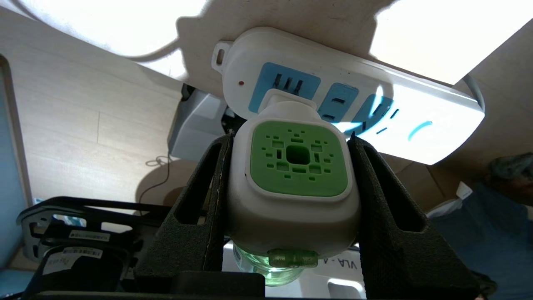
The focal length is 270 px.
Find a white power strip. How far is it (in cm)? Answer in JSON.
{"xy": [409, 115], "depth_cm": 19.1}
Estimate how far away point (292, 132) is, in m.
0.099
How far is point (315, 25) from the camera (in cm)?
17.6
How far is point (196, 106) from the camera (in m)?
0.768
